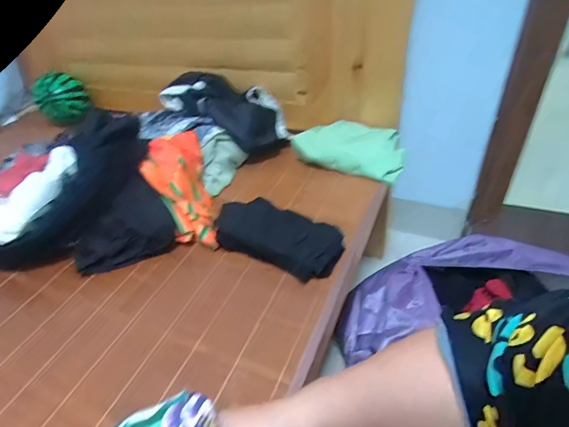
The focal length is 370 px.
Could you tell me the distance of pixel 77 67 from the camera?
1.22 m

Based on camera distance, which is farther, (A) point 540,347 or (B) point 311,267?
(B) point 311,267

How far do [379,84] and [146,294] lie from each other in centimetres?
67.2

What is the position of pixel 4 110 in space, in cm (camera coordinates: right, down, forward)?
(-94.2, -34.5, 122.9)

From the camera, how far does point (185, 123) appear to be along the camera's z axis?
798 millimetres

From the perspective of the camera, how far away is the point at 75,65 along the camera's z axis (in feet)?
3.97

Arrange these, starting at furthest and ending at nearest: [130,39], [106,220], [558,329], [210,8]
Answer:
[130,39], [210,8], [106,220], [558,329]

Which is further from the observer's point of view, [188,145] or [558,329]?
[188,145]

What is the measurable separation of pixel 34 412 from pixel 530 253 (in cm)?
90.3

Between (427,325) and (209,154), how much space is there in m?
0.53

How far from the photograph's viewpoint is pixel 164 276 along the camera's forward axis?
0.59m

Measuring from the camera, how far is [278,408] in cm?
29.4

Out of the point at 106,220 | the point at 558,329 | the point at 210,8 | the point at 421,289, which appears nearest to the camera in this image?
the point at 558,329

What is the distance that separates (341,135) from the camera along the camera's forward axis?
810 mm

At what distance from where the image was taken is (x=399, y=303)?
0.69m

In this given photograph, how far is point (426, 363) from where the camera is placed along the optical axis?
1.026 feet

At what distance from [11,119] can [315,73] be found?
1.09 m

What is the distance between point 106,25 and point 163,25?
0.646 ft

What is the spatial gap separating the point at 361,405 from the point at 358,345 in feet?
1.53

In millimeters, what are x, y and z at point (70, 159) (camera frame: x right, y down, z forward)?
(-363, -92, 621)

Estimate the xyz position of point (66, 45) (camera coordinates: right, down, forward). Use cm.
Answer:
(-70.0, -53.9, 117.6)

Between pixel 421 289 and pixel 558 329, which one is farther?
pixel 421 289

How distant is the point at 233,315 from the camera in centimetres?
51.2
